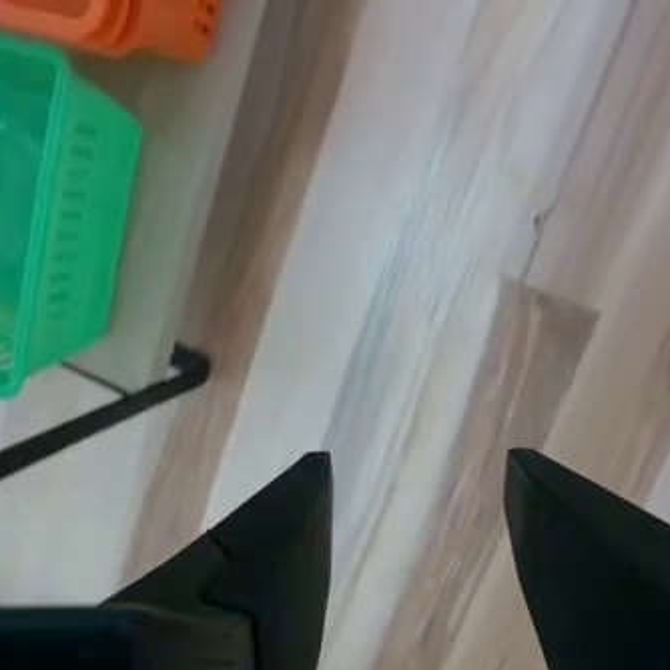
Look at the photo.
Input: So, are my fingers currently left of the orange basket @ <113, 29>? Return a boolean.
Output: False
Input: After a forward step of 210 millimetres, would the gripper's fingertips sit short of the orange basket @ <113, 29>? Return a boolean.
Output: False
